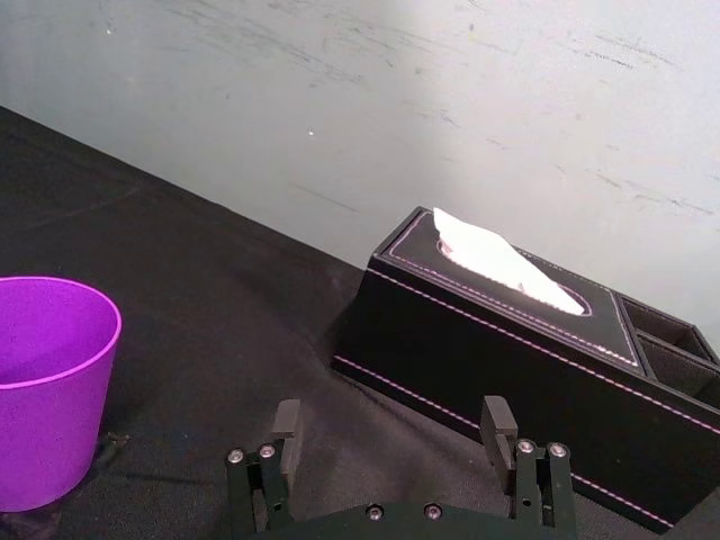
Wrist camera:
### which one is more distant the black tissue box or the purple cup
The black tissue box is the farther one.

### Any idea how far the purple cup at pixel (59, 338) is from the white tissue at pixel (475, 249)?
The distance is about 9.6 inches.

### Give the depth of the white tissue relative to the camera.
Its depth is about 12.0 inches.

